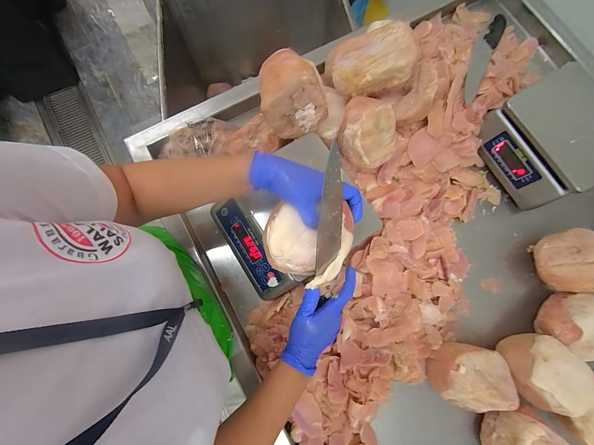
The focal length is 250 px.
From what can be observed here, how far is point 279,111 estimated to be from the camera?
0.449 meters

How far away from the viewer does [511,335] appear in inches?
20.27

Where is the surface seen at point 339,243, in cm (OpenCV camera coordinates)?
(5.9, 3.0, 35.8)

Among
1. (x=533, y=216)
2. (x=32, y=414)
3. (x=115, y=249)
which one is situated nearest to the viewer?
(x=32, y=414)

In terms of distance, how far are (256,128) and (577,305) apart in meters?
0.708

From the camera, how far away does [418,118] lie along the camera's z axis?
1.731ft

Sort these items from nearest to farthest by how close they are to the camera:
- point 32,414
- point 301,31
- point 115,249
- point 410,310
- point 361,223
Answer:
point 32,414 < point 115,249 < point 361,223 < point 410,310 < point 301,31

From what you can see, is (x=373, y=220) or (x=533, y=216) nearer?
(x=373, y=220)

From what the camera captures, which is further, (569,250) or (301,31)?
(301,31)

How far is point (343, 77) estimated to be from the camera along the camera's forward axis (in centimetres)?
47.1

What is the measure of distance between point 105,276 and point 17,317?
0.059 meters

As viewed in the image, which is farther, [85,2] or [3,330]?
[85,2]

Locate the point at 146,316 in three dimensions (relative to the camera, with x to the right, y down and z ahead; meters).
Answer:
(-0.137, 0.086, 0.232)

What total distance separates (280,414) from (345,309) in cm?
21.6

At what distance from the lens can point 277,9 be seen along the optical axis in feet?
3.368

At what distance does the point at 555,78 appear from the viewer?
50.9 centimetres

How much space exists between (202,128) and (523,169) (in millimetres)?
687

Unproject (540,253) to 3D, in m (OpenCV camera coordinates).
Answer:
(0.498, 0.064, 0.520)

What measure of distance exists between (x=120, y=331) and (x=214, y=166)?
214 mm

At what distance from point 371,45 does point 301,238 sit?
0.373 meters

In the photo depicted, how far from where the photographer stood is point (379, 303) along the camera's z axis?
484 mm

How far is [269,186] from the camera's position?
34.8 cm

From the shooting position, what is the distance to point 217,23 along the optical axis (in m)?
1.037
